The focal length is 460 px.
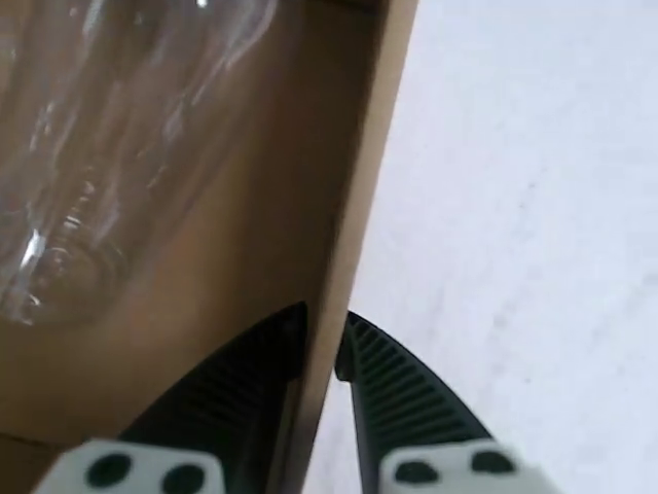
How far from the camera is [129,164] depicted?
154 mm

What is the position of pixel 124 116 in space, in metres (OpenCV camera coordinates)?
(-0.070, -0.043, 0.153)

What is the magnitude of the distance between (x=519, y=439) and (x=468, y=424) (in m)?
0.110

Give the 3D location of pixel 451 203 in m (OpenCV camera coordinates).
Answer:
(0.042, -0.016, 0.170)

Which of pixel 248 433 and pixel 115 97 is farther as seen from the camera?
pixel 115 97

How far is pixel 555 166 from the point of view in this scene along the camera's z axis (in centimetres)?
16.5

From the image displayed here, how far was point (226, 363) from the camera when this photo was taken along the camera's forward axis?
0.344ft

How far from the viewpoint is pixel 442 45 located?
162 mm

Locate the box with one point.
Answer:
(362,196)

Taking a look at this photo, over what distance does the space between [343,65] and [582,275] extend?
11.4 cm

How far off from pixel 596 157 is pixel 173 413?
0.158 meters

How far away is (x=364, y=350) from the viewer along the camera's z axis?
11.1 centimetres

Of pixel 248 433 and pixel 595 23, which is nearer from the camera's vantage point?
pixel 248 433

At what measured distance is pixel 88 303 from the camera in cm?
15.8

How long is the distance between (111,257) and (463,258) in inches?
4.86

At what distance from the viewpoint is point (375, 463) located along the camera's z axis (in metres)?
0.080

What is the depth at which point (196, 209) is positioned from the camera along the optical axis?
0.158 m
